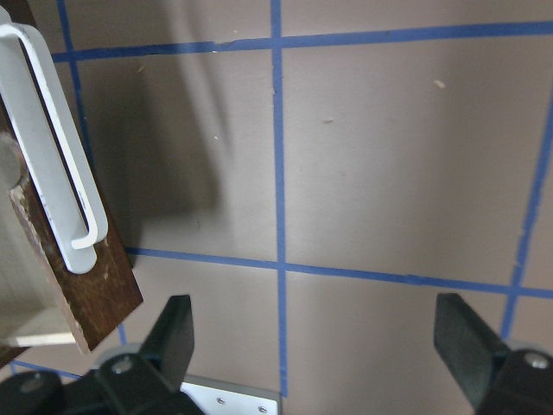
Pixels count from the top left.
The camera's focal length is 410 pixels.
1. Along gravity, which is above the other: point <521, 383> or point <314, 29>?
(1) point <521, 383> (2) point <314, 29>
1
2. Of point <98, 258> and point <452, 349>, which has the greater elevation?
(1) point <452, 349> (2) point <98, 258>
1
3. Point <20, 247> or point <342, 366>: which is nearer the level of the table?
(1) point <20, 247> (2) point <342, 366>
2
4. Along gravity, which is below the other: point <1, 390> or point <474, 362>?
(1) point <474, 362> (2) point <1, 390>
1
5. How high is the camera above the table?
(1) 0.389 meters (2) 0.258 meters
1
